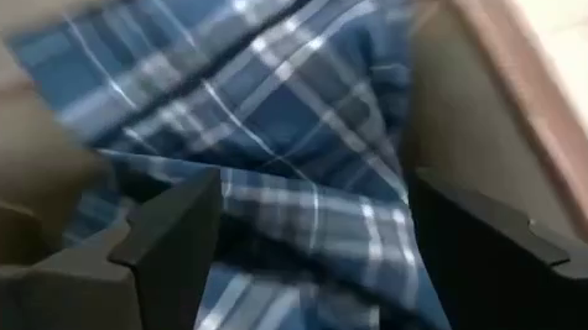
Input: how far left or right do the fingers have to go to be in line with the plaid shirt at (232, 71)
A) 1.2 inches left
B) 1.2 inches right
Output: A
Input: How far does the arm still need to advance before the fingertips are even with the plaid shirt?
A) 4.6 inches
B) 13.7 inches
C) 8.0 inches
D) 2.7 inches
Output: D
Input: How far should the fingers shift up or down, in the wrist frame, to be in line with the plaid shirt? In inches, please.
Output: 0.7 inches up
